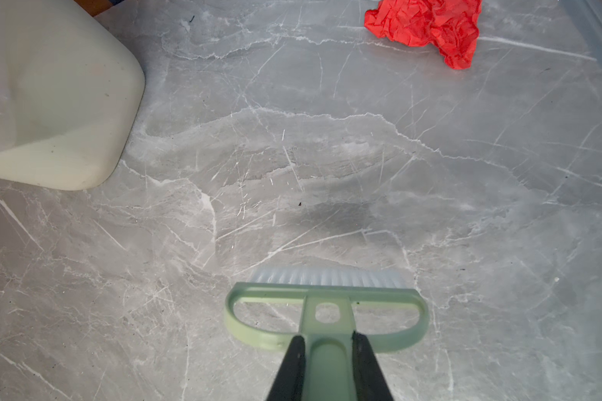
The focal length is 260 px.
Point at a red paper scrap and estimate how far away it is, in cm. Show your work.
Pixel: (431, 8)
Endpoints: (365, 14), (476, 24)
Size in the image = sqrt((476 - 365)**2 + (24 - 14)**2) = 111 px
True size ~ 10.2 cm
Depth = focal length * true size / size in the image = 260 * 10.2 / 111 = 23.9 cm
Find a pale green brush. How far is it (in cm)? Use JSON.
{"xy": [328, 346], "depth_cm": 8.5}
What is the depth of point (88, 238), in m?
0.305
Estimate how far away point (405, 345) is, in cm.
11.1
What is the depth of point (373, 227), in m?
0.228
